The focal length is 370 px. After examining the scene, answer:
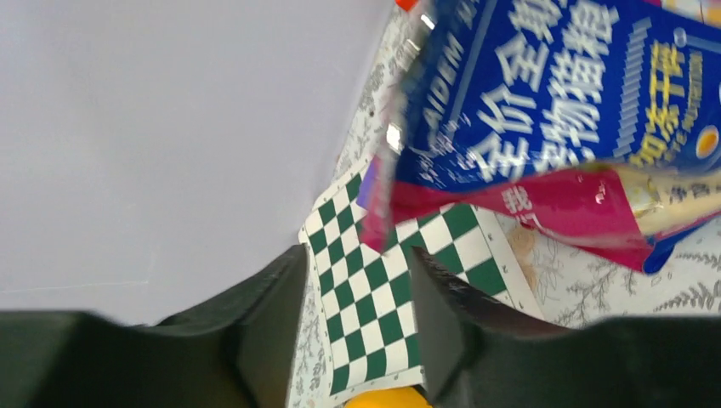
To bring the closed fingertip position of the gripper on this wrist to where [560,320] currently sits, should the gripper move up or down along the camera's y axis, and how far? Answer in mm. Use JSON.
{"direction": "down", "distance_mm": 79}

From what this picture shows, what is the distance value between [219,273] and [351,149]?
29.7cm

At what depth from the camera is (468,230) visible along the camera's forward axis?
40.6 cm

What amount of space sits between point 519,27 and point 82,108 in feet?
1.611

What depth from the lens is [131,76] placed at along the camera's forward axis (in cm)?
44.9

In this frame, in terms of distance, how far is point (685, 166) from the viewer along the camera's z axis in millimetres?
154

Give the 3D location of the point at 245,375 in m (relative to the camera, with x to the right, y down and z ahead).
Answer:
(-0.023, 0.033, 0.071)

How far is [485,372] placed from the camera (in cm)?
5.7

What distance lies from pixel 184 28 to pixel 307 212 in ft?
1.091

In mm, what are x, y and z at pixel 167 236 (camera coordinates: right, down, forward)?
(-285, 42, 531)

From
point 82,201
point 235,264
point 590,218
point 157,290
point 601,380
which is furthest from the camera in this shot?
point 235,264

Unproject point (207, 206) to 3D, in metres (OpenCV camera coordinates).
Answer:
(-0.234, -0.002, 0.552)

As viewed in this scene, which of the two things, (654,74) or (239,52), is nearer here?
(654,74)

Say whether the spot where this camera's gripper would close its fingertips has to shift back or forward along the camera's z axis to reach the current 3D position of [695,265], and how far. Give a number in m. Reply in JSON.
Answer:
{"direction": "forward", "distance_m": 0.109}

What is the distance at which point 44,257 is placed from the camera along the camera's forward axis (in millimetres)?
455

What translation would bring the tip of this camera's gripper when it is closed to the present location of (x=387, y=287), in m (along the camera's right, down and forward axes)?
(0.035, 0.086, 0.333)

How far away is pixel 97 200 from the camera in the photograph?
46.8cm

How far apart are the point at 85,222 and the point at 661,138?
0.579 meters

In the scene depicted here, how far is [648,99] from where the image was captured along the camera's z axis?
14.5 centimetres

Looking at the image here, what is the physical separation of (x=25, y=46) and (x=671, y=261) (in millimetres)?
641

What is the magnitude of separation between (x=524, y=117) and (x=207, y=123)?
473 mm

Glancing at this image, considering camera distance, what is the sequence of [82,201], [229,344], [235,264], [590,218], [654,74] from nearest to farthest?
1. [229,344]
2. [654,74]
3. [590,218]
4. [82,201]
5. [235,264]

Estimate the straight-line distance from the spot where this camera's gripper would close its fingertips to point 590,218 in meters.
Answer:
0.159

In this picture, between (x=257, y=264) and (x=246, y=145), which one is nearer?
(x=246, y=145)

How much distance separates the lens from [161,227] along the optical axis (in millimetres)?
523

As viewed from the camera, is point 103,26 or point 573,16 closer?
point 573,16

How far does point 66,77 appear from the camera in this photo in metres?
0.416
